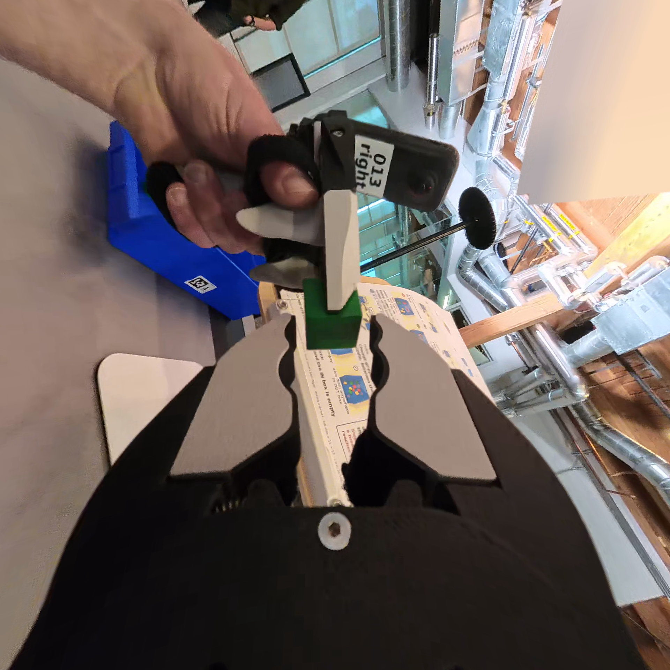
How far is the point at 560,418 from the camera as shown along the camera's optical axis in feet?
11.750

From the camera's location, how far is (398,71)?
3.973 metres

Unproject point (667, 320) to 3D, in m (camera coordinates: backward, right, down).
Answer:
(-1.635, 1.936, -0.082)

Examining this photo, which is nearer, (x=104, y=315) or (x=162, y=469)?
(x=162, y=469)

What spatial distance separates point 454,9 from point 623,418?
4.478 m

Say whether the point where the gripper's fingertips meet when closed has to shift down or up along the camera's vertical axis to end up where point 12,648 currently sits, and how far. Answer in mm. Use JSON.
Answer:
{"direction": "down", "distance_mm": 183}

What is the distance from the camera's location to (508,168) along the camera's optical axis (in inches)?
109.26

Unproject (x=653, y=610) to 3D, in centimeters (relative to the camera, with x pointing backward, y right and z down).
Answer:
(-369.3, 418.3, 361.9)

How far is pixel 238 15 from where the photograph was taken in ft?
6.418

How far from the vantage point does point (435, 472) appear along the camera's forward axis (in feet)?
0.206

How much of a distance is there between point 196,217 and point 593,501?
202.22 inches

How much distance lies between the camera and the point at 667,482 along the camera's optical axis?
2223mm

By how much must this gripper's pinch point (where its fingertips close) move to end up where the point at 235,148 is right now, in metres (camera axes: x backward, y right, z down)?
(-0.015, -0.056, -0.097)

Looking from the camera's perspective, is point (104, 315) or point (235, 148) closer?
point (235, 148)

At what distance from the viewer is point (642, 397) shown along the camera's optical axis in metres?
3.091

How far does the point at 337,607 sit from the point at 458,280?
15.506 ft

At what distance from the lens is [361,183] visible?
0.221m

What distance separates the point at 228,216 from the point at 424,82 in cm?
546.8

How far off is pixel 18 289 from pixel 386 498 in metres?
0.341

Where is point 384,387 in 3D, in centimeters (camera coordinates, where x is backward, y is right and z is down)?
(-8.6, 1.5, 1.6)

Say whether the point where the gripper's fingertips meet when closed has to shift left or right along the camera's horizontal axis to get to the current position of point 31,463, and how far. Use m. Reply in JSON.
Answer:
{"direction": "left", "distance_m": 0.209}

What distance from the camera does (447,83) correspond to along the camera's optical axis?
307.2 centimetres

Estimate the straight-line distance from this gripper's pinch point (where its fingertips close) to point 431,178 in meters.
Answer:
0.139

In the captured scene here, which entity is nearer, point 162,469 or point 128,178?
point 162,469

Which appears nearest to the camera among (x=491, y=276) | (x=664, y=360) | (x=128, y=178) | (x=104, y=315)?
(x=104, y=315)

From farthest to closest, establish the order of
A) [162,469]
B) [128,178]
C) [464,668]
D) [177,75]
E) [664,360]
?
[664,360] > [128,178] > [177,75] > [162,469] > [464,668]

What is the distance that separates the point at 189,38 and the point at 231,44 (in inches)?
203.94
